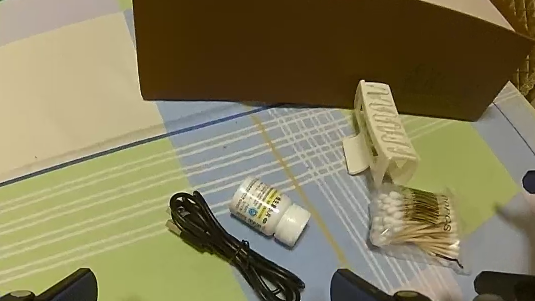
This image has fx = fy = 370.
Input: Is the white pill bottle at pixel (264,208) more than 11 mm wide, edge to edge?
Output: Yep
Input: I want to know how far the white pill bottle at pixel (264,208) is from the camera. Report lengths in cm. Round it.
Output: About 22 cm
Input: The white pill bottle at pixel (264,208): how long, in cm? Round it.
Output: About 5 cm
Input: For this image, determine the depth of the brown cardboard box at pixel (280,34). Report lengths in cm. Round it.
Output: About 23 cm
